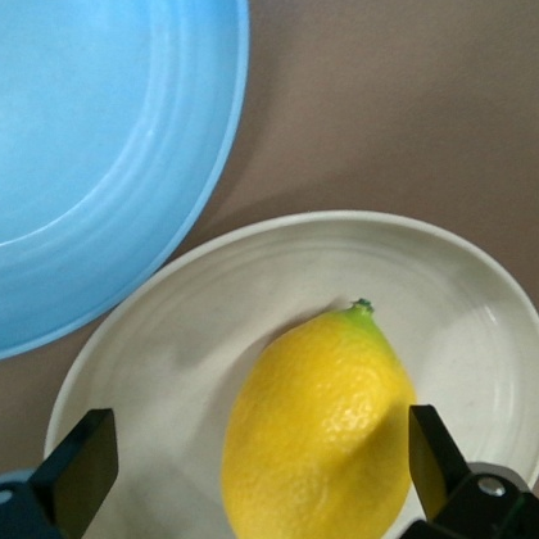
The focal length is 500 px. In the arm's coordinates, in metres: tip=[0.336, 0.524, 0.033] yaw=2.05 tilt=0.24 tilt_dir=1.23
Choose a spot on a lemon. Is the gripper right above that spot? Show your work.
Lemon: at (320, 427)
Going straight down, the gripper lands at: (264, 413)
Gap right in the image ≈ 0.014 m
Gap up in the image ≈ 0.008 m, ignoring height (the point only appears below the landing spot because of the viewpoint)
Image right, in the arm's axes = (cos(yaw), sin(yaw)) = (cos(2.05), sin(2.05)) = (-0.461, 0.887)
Image up, in the arm's axes = (-sin(yaw), cos(yaw)) = (-0.887, -0.461)
Move = gap right × image right + gap up × image up = 0.014 × (-0.461, 0.887) + 0.008 × (-0.887, -0.461) = (-0.014, 0.009) m
New position = tip + move = (0.336, 0.524) + (-0.014, 0.009) = (0.322, 0.533) m
Length of the move = √((-0.014)² + 0.009²) = 0.017 m
Lined up (within 0.02 m)? 0.017 < 0.02, so yes
